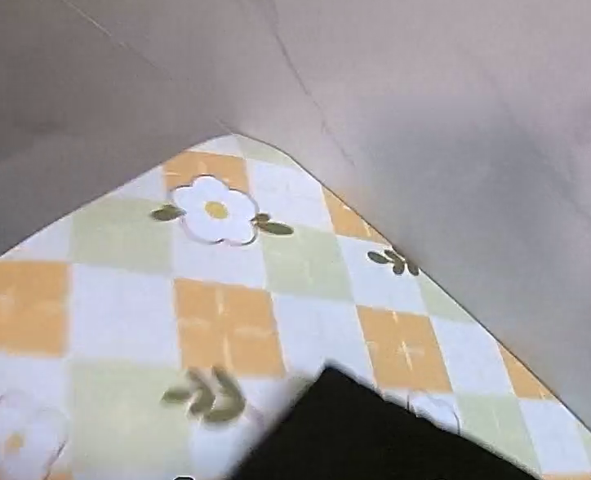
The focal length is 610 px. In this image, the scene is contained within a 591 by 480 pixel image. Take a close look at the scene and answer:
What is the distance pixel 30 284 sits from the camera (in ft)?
0.927

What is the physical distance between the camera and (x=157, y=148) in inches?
18.58

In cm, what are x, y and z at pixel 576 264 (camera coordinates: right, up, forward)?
(16.4, -1.0, 33.2)

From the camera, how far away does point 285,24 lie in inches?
14.47

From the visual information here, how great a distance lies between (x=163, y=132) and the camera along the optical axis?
18.19 inches

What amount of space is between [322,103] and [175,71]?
0.121 meters

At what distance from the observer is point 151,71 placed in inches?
17.42

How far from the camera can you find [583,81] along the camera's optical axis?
288mm

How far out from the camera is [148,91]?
45.2 cm

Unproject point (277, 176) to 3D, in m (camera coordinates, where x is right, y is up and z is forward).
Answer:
(-0.011, 0.041, 0.398)

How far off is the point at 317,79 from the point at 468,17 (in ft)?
0.346

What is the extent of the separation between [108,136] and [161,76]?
3.46 inches

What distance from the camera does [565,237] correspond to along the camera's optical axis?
0.330 metres

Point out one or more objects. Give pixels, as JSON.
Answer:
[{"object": "pants", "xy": [345, 473]}, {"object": "tablecloth", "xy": [35, 350]}]

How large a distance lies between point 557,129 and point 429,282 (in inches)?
5.21
